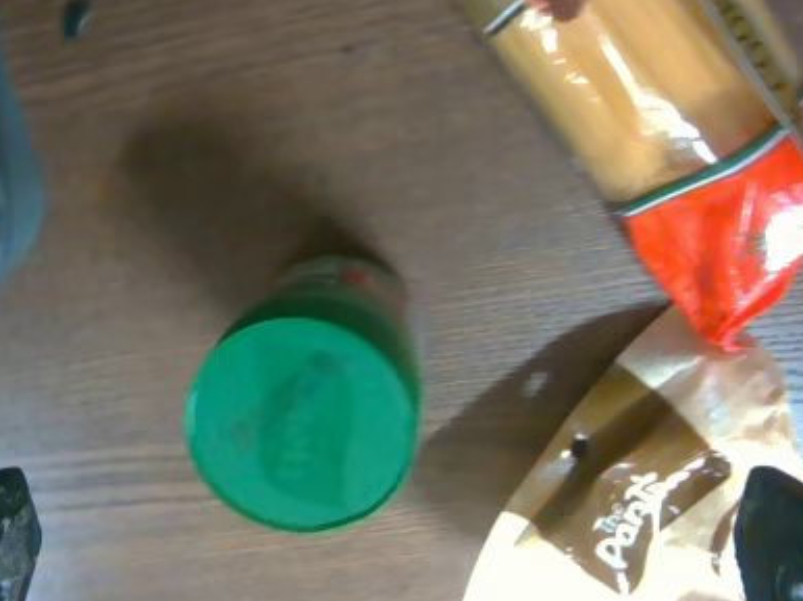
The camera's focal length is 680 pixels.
Figure out the three-component gripper-frame offset to the brown packet seen at (x=608, y=552). Measure in centimetres.
Answer: 7.8 cm to the right, 12.8 cm down, 10.6 cm forward
